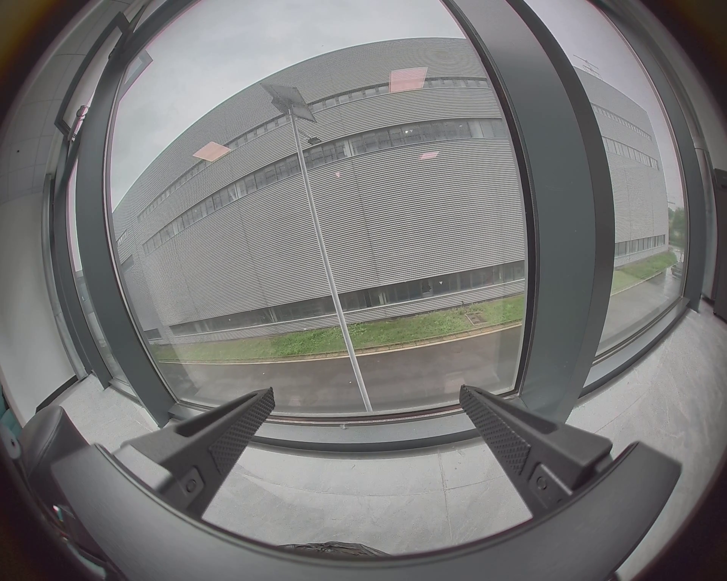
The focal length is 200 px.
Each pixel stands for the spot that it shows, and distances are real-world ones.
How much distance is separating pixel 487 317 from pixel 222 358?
75.2cm

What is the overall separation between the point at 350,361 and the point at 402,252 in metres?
0.282

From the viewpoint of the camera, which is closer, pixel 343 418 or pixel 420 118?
pixel 420 118

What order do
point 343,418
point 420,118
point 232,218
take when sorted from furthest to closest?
point 343,418 > point 232,218 > point 420,118

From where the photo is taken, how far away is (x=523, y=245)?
344 mm

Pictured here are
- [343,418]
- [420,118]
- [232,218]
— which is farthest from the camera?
[343,418]

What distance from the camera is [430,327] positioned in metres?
0.418

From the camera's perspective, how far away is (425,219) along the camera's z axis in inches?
14.00

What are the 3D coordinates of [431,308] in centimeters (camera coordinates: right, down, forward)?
(14.6, 3.6, 40.6)

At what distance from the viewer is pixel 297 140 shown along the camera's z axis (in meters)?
0.327

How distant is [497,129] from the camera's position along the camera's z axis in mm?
279

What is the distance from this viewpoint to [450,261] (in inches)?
14.70

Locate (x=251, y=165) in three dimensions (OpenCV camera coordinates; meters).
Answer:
(-0.240, -0.273, 0.347)

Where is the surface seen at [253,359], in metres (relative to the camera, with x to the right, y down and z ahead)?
(-0.315, 0.197, 0.505)

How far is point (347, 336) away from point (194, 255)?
461 millimetres

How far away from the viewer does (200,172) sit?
0.357 m

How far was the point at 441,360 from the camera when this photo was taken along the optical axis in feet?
1.439

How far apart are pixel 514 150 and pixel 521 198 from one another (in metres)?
0.101

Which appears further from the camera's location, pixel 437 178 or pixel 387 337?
pixel 387 337

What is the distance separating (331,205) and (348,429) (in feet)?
1.918

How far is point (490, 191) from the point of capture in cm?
32.2

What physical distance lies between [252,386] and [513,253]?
79.5 centimetres
